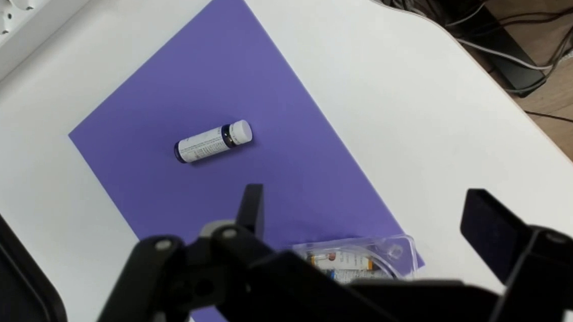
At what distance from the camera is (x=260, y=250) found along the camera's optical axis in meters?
0.106

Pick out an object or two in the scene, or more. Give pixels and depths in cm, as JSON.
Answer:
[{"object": "loose bottle", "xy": [205, 144], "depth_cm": 36.6}]

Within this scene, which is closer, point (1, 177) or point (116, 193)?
point (116, 193)

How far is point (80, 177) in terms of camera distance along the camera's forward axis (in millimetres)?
446

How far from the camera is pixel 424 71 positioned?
0.325 metres

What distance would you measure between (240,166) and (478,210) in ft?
0.892

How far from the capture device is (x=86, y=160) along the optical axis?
43.9 cm

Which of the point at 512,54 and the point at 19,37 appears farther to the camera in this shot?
the point at 512,54

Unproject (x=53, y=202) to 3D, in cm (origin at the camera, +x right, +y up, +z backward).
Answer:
(-28.4, -5.1, -46.4)

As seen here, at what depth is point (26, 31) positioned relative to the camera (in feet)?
1.294

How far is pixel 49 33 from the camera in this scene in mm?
411

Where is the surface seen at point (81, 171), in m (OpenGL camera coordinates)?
(-0.240, -0.013, -0.444)

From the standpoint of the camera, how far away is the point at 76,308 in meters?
0.485

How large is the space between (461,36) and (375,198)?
0.757 meters

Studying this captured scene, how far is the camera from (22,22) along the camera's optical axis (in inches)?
15.07

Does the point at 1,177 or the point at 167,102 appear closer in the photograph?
the point at 167,102

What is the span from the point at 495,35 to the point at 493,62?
0.066 metres

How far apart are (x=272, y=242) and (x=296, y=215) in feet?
0.132
